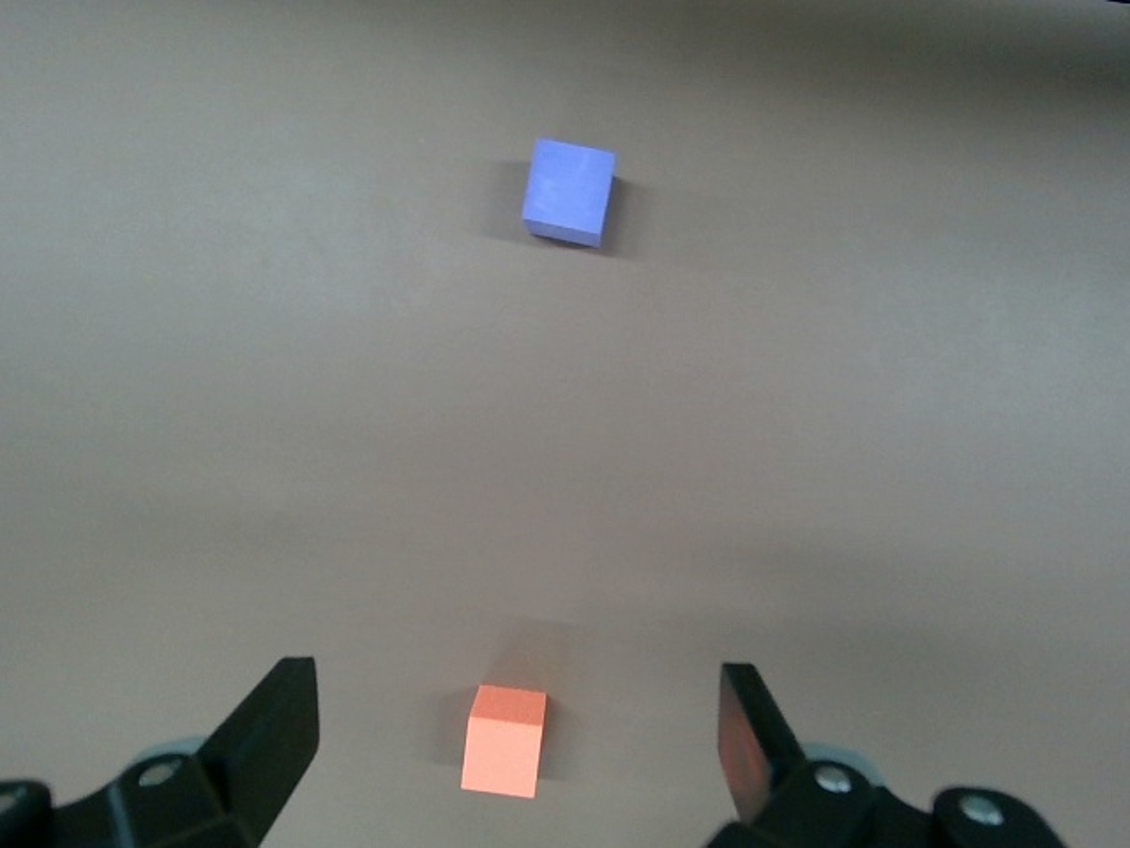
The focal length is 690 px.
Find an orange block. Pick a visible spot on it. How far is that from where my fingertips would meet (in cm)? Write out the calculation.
Where the fingertips would meet: pixel (524, 675), depth ≈ 16.4 cm
Orange block: pixel (507, 739), depth ≈ 55.2 cm
Forward = object depth - fingertip depth = 55.2 - 16.4 = 38.8 cm
Right of the fingertips ≈ -3.9 cm
Down from the fingertips ≈ 19.4 cm
Total distance = sqrt(forward^2 + right^2 + down^2) = sqrt(38.8^2 + (-3.9)^2 + 19.4^2) = 43.6 cm
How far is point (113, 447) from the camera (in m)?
0.59
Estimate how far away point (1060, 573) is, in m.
0.59
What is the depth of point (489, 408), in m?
0.58
